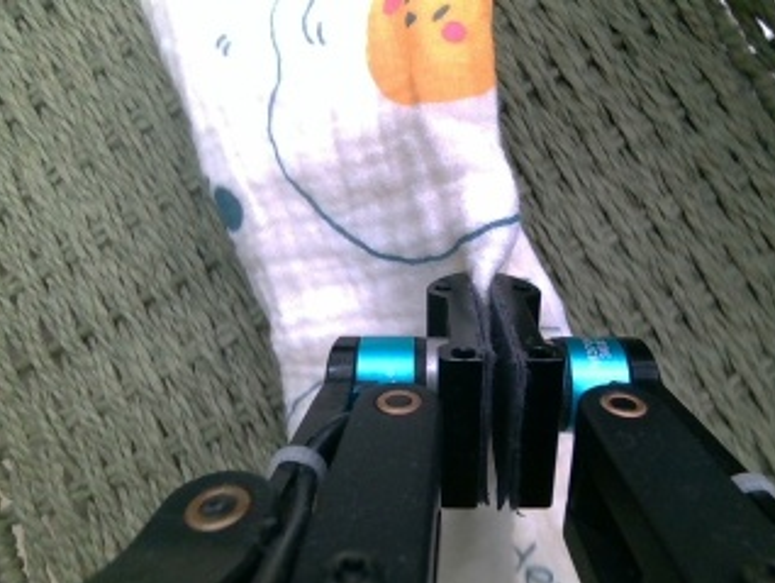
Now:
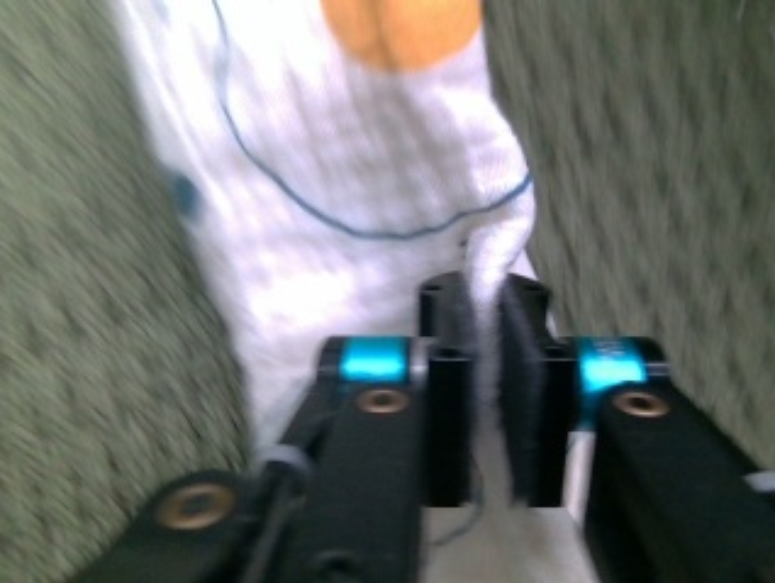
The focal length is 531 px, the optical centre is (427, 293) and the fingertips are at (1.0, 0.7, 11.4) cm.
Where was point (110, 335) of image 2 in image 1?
[146, 319]
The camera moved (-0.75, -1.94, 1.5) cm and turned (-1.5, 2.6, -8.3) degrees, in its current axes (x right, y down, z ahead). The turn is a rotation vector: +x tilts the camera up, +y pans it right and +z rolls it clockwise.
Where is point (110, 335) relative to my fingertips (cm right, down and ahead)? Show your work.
Same point in image 1: (146, 319)
Lens distortion: small
With the camera's turn undone = (146, 319) rotated by (1.5, -2.6, 8.3) degrees = (115, 262)
Shift in y = 262 - 335 = -73 px
Pixels from centre = 262 - 293 = -31 px
Depth = (focal length · move down - pixels from centre · move ahead) / shift = (531 · (-1.94) - (-31) · 1.5) / (-73) = (-1030.14 - (-46.5)) / (-73) = -983.64 / (-73) = 13.5 cm
Right of the camera = (x - centre x) · depth / focal length = (110 - 427) · 13.5 / 531 = -8.1 cm
Down from the camera = (y - centre y) · depth / focal length = (335 - 293) · 13.5 / 531 = 1.1 cm
Offset = (right, down, depth) - fingertips = (-8.1, 1.1, 13.5) - (1.0, 0.7, 11.4) = (-9.1, 0.4, 2.1) cm
Would closing now pinch that exact spot? no
